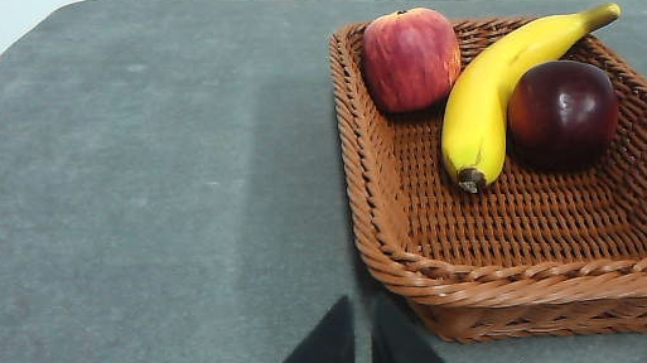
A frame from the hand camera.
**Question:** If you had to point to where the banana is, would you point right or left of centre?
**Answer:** right

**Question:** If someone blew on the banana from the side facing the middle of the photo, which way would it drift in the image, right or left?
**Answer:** right

